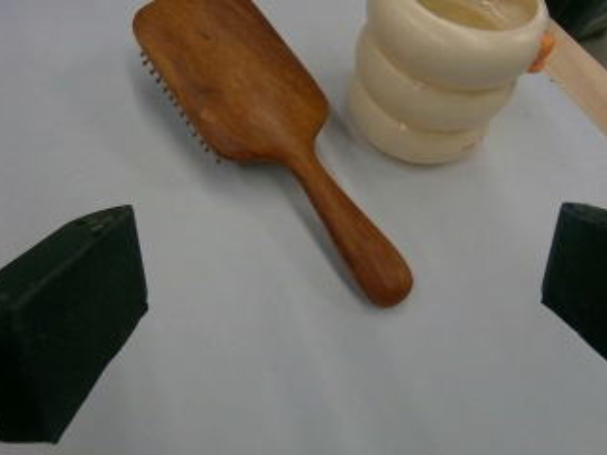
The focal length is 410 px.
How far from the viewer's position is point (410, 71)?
8.89 inches

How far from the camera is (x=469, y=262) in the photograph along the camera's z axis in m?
0.253

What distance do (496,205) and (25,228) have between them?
29.0 cm

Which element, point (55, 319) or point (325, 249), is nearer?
point (55, 319)

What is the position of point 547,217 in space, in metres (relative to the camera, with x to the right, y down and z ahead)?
(0.168, -0.007, 0.278)

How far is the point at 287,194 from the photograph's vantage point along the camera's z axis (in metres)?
0.263

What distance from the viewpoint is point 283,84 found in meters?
0.254

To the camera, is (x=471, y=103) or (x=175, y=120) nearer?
(x=471, y=103)

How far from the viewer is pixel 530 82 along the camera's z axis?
1.149 feet

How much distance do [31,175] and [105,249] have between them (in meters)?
0.217

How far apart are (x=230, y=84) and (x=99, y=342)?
0.659 feet

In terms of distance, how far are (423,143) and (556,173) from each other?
0.117 m

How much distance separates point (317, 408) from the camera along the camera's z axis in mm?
202

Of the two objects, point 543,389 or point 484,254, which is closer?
point 543,389

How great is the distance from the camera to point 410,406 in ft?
0.679

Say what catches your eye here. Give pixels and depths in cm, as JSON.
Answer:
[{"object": "hairbrush", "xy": [245, 93], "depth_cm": 24.5}]

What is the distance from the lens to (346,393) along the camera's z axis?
0.207 metres

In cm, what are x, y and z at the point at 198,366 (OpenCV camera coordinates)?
(-5.2, 6.9, 20.6)
